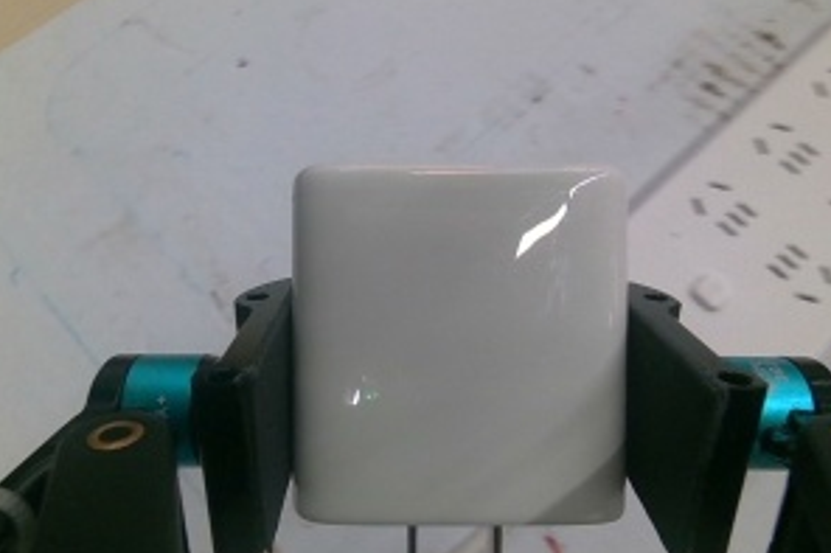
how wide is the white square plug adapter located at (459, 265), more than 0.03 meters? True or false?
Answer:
true
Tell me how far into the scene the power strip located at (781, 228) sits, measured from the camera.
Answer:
I'd estimate 244 millimeters.
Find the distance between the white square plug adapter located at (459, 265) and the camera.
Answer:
The white square plug adapter located at (459, 265) sits about 89 millimeters away.
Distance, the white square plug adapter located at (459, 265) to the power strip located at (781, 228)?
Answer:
The distance is about 215 millimeters.
